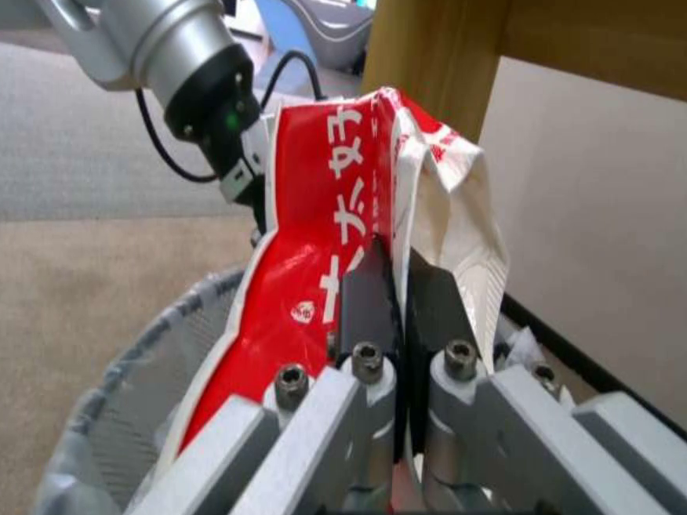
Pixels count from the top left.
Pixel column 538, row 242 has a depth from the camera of 125.1 cm.
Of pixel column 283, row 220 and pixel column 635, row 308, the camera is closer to pixel column 283, row 220.
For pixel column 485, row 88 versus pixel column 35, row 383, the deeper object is pixel column 485, row 88.
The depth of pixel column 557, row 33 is 81.9 cm.
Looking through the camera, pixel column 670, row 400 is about 96.0 cm away.
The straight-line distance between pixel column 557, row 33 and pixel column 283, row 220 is 89.6 cm.
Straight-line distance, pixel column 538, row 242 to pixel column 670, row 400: 47.8 cm.
